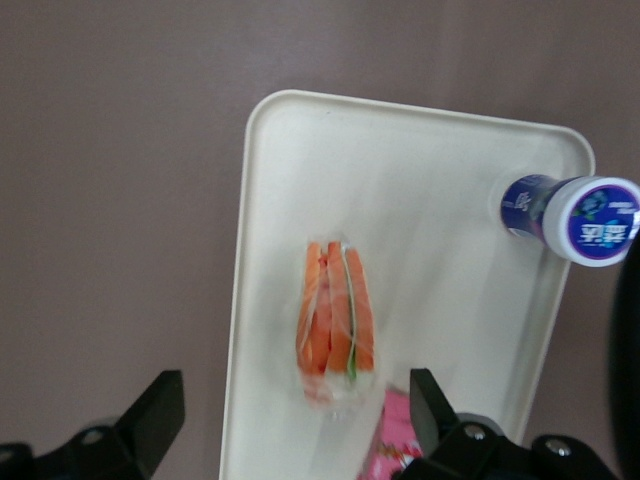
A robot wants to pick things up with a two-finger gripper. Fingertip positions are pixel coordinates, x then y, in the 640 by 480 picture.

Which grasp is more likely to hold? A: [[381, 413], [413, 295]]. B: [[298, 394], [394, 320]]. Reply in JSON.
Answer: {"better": "B", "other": "misses"}

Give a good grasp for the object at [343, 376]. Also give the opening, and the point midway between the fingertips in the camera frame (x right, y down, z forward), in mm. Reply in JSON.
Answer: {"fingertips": [[280, 327], [386, 330]], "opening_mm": 68, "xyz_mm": [6, 57, 249]}

